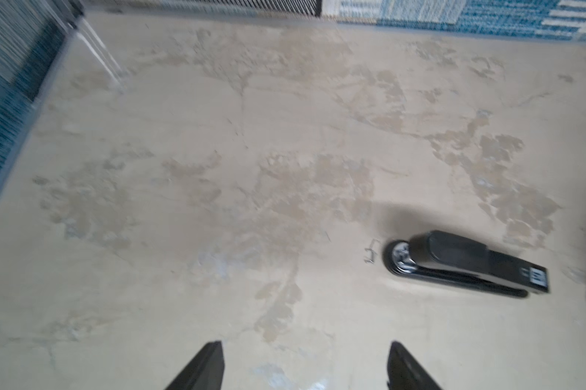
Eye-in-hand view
Q: What's the distance from the claw tips to the black stapler? Round it.
A: 7 in
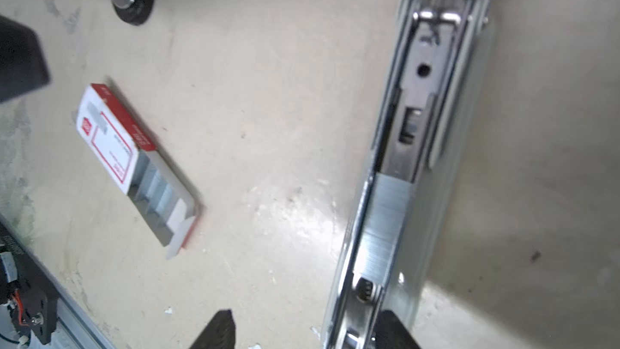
Q: What's the distance from the claw tips to the tray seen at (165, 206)? Round it.
A: 5 in
